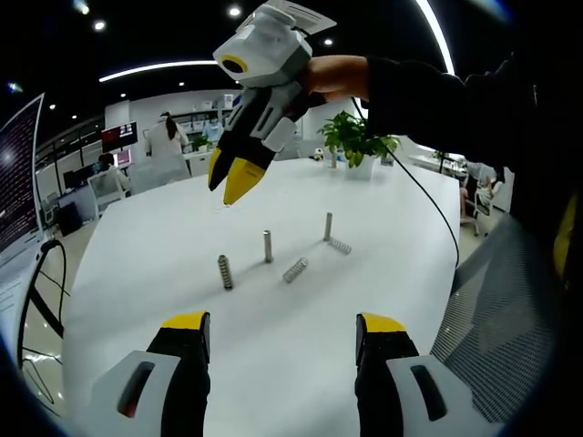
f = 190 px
Question: Distance from camera: which is greater, point (362,125) or point (141,109)?
Answer: point (141,109)

Question: How far into the scene is point (363,328), counting from the camera? No need to be exact.
Answer: around 86 mm

Question: Is point (134,190) less than 500 mm away from where the picture was taken?
Answer: nope

Question: Is point (240,218) more remote from the camera than point (195,126)?
Answer: nope

Question: Please tell me the depth of point (205,125) as seen from the camera. No need to be exact.
Answer: around 4494 mm

Question: Measure point (141,109) to point (240,218), straight line. No need to be exact.
Answer: around 5807 mm

Question: How long would a straight line from point (362,125) to point (363,328) be? No need to be exact.
Answer: around 902 mm

